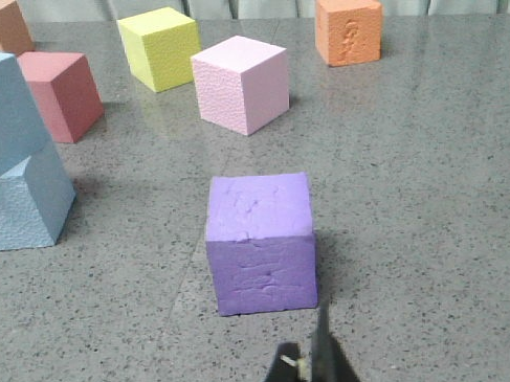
<question>For an observer opposite the camera and looking at it, does the top block located at column 349, row 25 appear to the left of the textured purple cube located at column 260, row 238?</question>
<answer>Yes.</answer>
<question>If this photo were mirrored left to right, would the yellow cube located at column 160, row 39 end up on the right half?</question>
<answer>Yes.</answer>
<question>In the camera's image, would moving the textured purple cube located at column 260, row 238 straight to the left head it toward the pebbly blue block located at column 6, row 128?</question>
<answer>Yes.</answer>
<question>If the arm adds an item to the right end of the row formed by the yellow cube located at column 160, row 39 and the pebbly blue block located at column 6, row 128, which one does it go next to, the yellow cube located at column 160, row 39 or the pebbly blue block located at column 6, row 128?</question>
<answer>The yellow cube.</answer>
<question>If the yellow cube located at column 160, row 39 and the pebbly blue block located at column 6, row 128 swapped places, would the yellow cube located at column 160, row 39 end up farther from the camera than it is now?</question>
<answer>No.</answer>
<question>If a second camera were placed far out along the first camera's view direction, facing back at it, which object would it see as closer, the textured purple cube located at column 260, row 238 or the top block located at column 349, row 25?</question>
<answer>The top block.</answer>
